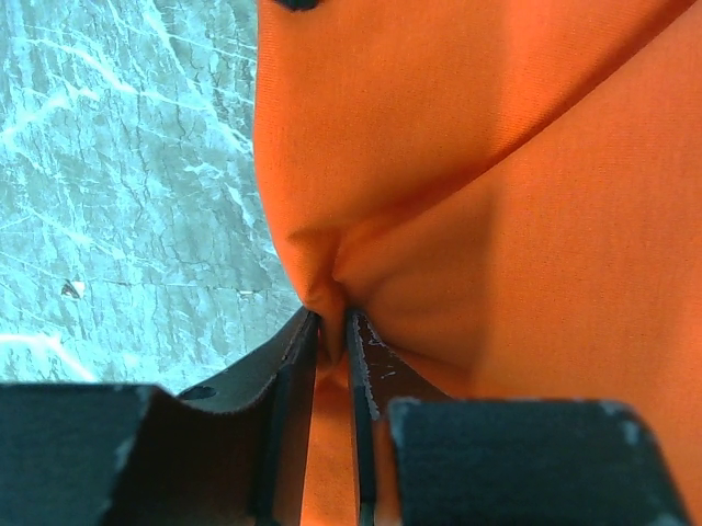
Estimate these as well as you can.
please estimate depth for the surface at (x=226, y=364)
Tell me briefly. Roughly 0.193m from the viewpoint.
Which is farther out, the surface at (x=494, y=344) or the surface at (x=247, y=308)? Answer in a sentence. My answer is the surface at (x=247, y=308).
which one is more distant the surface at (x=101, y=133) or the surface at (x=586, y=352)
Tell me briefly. the surface at (x=101, y=133)
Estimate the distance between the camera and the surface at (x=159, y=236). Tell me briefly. About 0.196m.
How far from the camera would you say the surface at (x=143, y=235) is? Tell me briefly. Depth: 0.200m.
